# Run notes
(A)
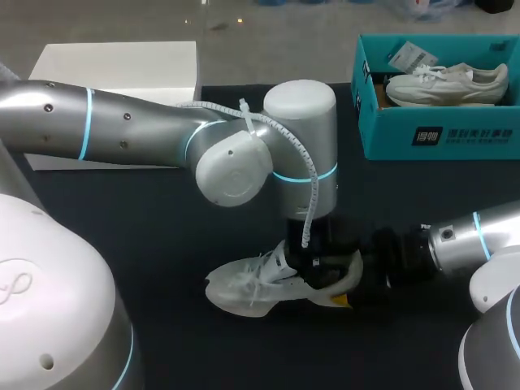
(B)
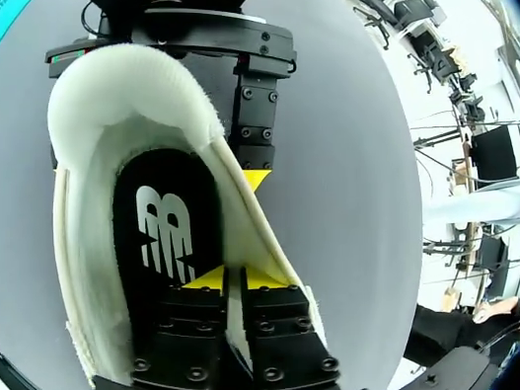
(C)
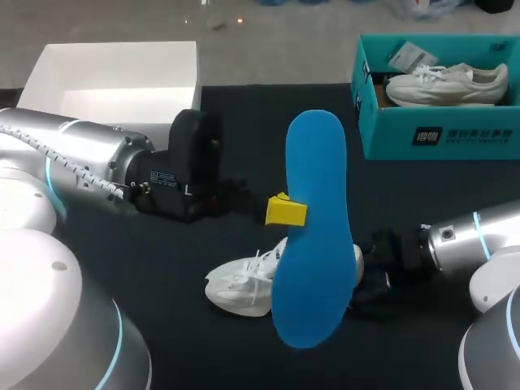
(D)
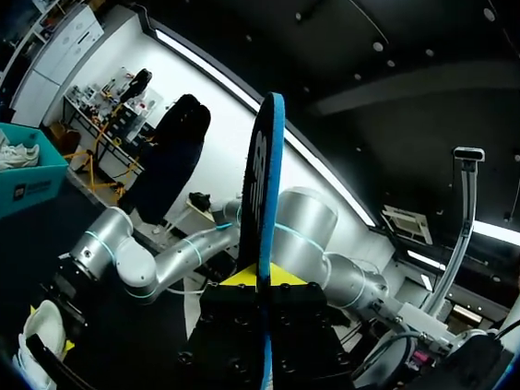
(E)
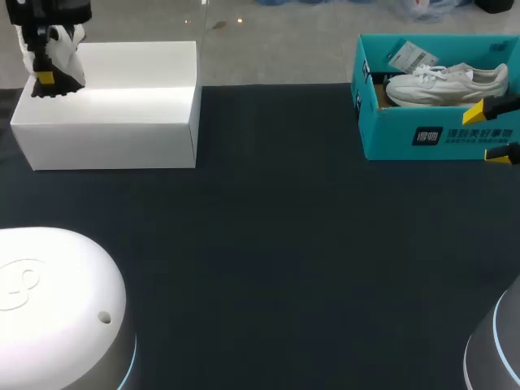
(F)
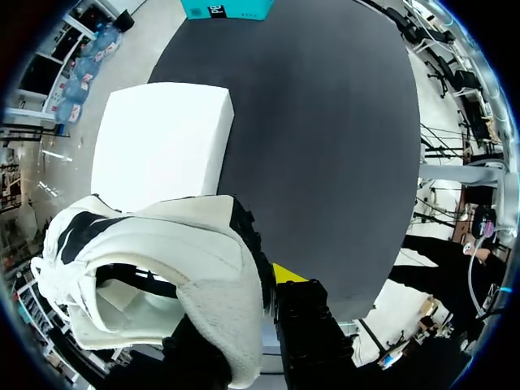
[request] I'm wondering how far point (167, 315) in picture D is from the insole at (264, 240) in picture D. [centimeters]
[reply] around 63.8 centimeters
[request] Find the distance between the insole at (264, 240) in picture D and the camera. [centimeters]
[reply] around 9.9 centimeters
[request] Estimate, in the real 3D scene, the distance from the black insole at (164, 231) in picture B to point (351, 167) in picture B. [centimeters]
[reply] around 18.6 centimeters
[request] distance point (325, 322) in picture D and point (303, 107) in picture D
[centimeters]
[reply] around 341.6 centimeters
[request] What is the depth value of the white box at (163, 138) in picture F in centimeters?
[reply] around 25.9 centimeters
